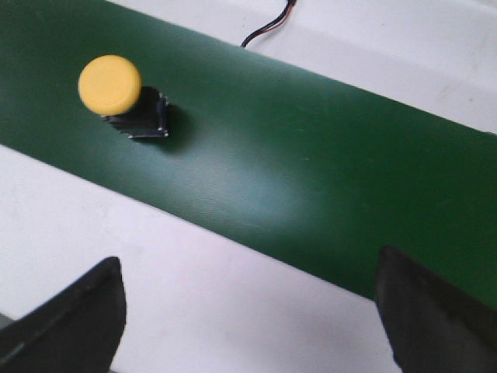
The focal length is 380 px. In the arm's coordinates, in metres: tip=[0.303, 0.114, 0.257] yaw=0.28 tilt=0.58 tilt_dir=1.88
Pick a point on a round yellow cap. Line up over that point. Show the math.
Round yellow cap: pixel (109, 85)
Where the gripper would land: (260, 269)
Offset right in the image ≈ -0.082 m
Offset up in the image ≈ 0.108 m
Image right, in the arm's axes = (cos(yaw), sin(yaw)) = (cos(0.28), sin(0.28)) = (0.961, 0.276)
Image up, in the arm's axes = (-sin(yaw), cos(yaw)) = (-0.276, 0.961)
Move = offset right × image right + offset up × image up = -0.082 × (0.961, 0.276) + 0.108 × (-0.276, 0.961) = (-0.109, 0.081) m
Target = tip + move = (0.303, 0.114) + (-0.109, 0.081) = (0.194, 0.195) m
Distance to move = √((-0.109)² + 0.081²) = 0.136 m
Already lined up (within 0.02 m)? 0.136 ≥ 0.02, so no
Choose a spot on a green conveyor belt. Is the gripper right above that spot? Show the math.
Green conveyor belt: pixel (309, 169)
Where the gripper would land: (260, 269)
Offset right in the image ≈ 0.040 m
Offset up in the image ≈ 0.075 m
Image right, in the arm's axes = (cos(yaw), sin(yaw)) = (cos(0.28), sin(0.28)) = (0.961, 0.276)
Image up, in the arm's axes = (-sin(yaw), cos(yaw)) = (-0.276, 0.961)
Move = offset right × image right + offset up × image up = 0.040 × (0.961, 0.276) + 0.075 × (-0.276, 0.961) = (0.018, 0.083) m
Target = tip + move = (0.303, 0.114) + (0.018, 0.083) = (0.321, 0.197) m
Distance to move = √(0.018² + 0.083²) = 0.085 m
Lined up (within 0.02 m)? 0.085 ≥ 0.02, so no
